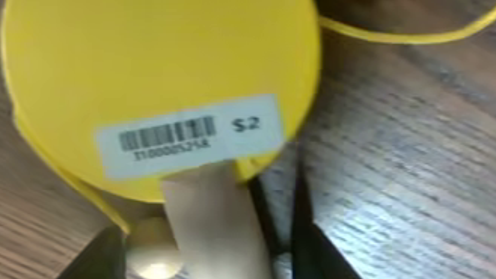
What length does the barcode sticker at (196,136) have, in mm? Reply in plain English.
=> Measured along its longest side, the barcode sticker at (196,136) is about 28 mm.
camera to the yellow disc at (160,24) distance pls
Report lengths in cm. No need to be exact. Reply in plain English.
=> Measured from the camera, the yellow disc at (160,24) is 7 cm away.
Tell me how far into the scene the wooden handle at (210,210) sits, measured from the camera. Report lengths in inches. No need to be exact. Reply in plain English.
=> Relative to the camera, the wooden handle at (210,210) sits at a depth of 3 in.
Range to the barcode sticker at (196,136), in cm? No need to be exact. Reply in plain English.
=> Relative to the camera, the barcode sticker at (196,136) sits at a depth of 8 cm.
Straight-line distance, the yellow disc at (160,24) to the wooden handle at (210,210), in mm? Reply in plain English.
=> The distance from the yellow disc at (160,24) to the wooden handle at (210,210) is 31 mm.
